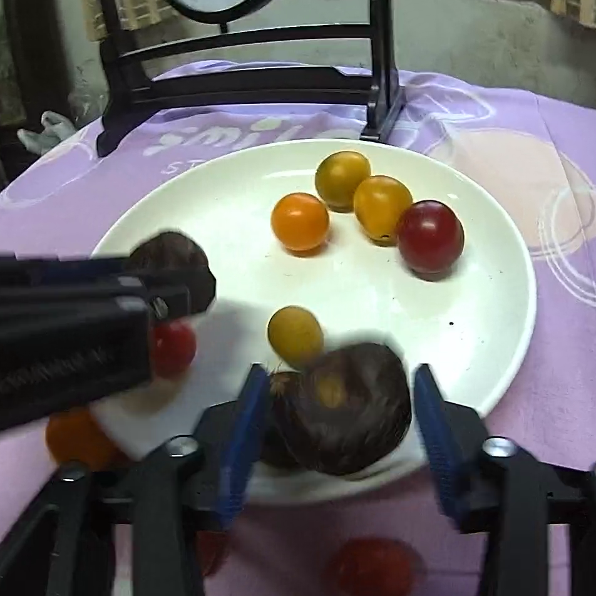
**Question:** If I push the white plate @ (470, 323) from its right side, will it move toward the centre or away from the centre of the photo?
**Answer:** toward the centre

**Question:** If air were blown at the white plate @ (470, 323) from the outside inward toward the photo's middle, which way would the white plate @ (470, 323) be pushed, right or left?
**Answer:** left

